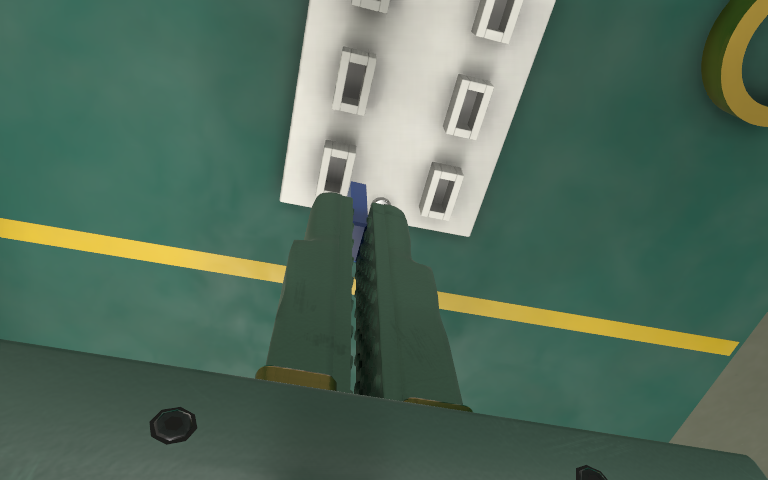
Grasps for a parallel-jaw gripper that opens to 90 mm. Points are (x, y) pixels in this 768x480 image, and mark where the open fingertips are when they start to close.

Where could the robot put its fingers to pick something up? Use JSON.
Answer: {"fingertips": [[398, 179], [480, 196]]}

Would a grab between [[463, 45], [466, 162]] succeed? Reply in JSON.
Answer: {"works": false, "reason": "blocked"}

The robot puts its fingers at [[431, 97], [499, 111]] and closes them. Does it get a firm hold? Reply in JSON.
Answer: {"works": true}

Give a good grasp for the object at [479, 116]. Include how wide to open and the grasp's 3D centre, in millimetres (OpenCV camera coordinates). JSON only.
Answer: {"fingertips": [[421, 94], [509, 114]], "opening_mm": 36, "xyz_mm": [31, -52, 199]}

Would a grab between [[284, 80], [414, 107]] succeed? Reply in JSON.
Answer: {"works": true}

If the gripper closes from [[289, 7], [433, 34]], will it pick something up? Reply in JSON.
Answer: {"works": false, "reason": "misses"}

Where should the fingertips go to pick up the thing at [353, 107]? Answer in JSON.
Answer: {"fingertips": [[306, 67], [400, 90]]}

